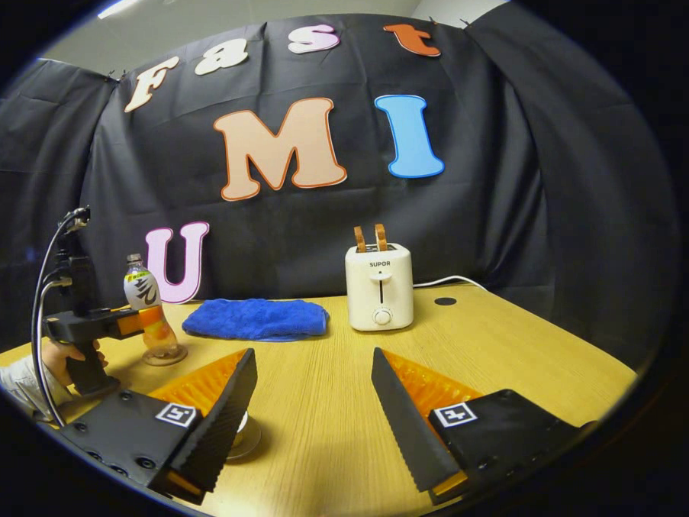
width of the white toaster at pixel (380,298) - 12.3 cm.
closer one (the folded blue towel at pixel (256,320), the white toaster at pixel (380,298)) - The white toaster.
